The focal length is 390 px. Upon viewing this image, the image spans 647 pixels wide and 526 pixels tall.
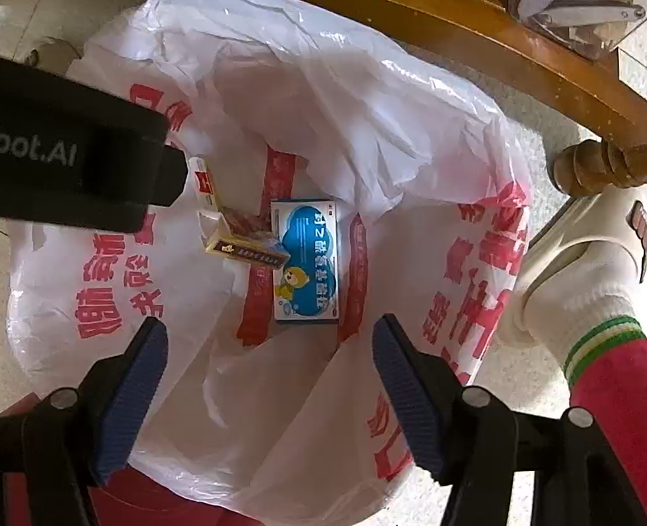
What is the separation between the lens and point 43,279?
0.560 ft

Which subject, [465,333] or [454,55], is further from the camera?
[454,55]

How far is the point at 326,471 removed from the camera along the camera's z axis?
184 millimetres

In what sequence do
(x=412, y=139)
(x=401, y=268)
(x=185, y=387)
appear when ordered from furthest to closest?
1. (x=401, y=268)
2. (x=185, y=387)
3. (x=412, y=139)

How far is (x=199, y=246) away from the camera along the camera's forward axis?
0.291m

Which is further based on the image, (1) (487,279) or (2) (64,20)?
(2) (64,20)

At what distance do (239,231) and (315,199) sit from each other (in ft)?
0.288

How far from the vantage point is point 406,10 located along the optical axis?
7.58 inches

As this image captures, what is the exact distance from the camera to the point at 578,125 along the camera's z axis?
355mm

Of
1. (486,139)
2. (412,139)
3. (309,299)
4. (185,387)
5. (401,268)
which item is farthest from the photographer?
(309,299)

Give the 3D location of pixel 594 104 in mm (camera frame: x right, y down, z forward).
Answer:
(188, -99, 197)

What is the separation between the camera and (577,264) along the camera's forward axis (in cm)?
30.7

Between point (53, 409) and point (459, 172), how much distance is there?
0.181 m

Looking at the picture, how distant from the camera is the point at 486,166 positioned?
15.4 centimetres

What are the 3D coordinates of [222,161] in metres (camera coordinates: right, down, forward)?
(-0.082, -0.083, 0.298)

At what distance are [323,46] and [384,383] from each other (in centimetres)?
12.6

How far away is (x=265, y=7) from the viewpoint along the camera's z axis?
0.133 m

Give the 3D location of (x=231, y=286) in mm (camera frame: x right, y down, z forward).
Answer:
(-82, 21, 339)

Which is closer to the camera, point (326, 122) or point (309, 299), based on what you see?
point (326, 122)

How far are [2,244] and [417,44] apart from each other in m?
0.538

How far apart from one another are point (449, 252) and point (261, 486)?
0.509ft

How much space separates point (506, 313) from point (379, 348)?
0.293 m

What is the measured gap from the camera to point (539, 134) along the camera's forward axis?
1.179ft
